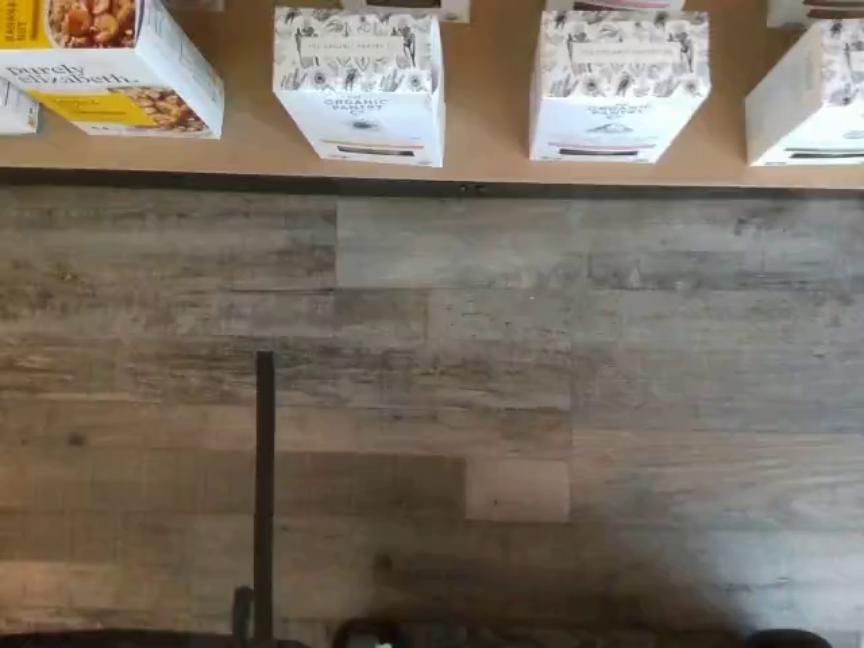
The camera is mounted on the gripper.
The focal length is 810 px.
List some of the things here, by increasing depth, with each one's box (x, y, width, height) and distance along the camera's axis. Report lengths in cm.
white patterned box: [529, 11, 182, 152], 60.0 cm
white patterned box: [274, 8, 170, 159], 60.6 cm
white patterned box: [745, 19, 119, 147], 61.7 cm
white yellow granola box: [0, 0, 224, 138], 62.5 cm
white yellow granola box: [0, 80, 39, 55], 76.5 cm

